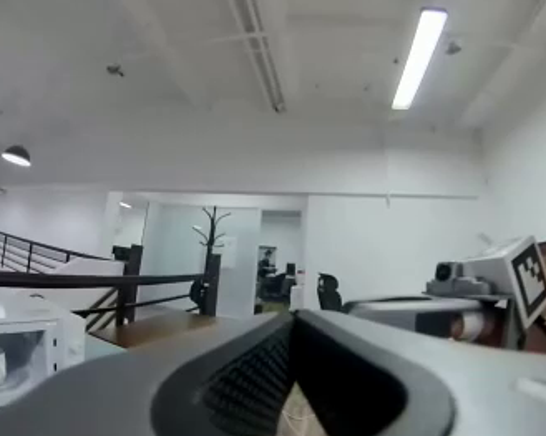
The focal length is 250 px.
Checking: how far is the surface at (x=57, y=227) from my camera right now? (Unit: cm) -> ~423.6 cm
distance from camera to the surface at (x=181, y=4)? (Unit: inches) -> ~78.5 in
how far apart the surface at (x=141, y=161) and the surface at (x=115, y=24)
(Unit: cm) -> ~215.3 cm
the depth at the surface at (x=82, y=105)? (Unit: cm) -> ~368.9 cm
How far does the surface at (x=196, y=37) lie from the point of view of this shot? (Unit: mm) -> ~2447 mm
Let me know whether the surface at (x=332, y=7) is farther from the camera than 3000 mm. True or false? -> false
